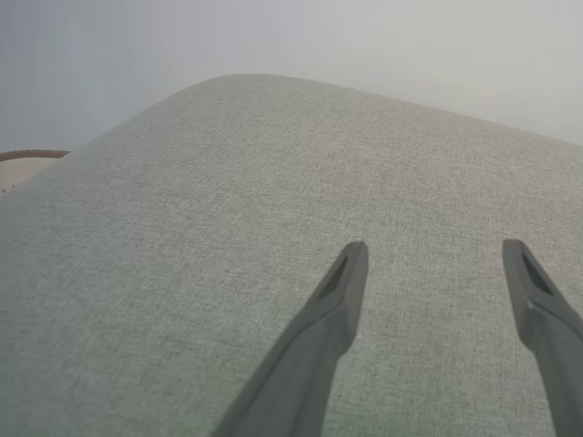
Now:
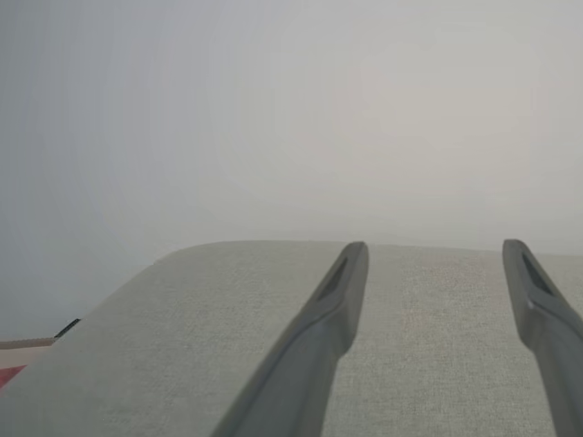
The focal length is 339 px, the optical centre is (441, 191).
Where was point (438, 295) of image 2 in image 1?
[502, 158]
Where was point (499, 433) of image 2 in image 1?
[564, 288]
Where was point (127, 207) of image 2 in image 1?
[175, 33]
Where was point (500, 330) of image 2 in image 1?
[568, 201]
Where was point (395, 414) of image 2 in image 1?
[456, 249]
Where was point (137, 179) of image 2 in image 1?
[185, 2]
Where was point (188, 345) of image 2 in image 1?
[241, 151]
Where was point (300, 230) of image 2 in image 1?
[349, 88]
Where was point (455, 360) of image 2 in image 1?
[519, 216]
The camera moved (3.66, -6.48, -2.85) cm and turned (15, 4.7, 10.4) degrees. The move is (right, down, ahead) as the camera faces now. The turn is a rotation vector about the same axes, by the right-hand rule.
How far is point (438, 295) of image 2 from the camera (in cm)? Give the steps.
Same point in image 1: (502, 158)
Lens distortion: small
Corrected for the turn = (502, 158) rotated by (-15, -4.7, -10.4) degrees = (475, 239)
Parallax in y = 239 − 295 = -56 px
Pixels from centre = 239 − 191 = 48 px
Depth = (focal length × move down − pixels from centre × move ahead) / parallax = (339 × (-6.48) − 48 × (-2.85)) / (-56) = (-2196.72 − (-136.8)) / (-56) = -2059.92 / (-56) = 36.8 cm
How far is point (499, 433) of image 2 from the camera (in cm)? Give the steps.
Same point in image 1: (564, 288)
Lens distortion: too large to triangulate
Depth ≈ 23.1 cm
